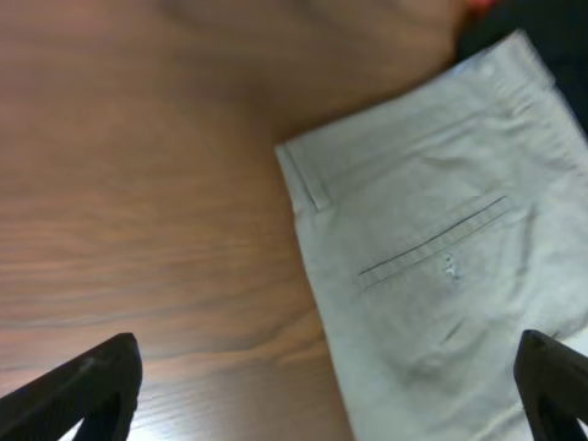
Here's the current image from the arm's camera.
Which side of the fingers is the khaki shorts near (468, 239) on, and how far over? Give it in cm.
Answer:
Just about 10.4 cm right.
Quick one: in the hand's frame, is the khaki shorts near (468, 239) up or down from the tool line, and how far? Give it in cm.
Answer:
Go 6.3 cm down.
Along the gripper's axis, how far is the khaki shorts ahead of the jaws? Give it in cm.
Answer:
The khaki shorts are 18.7 cm ahead.
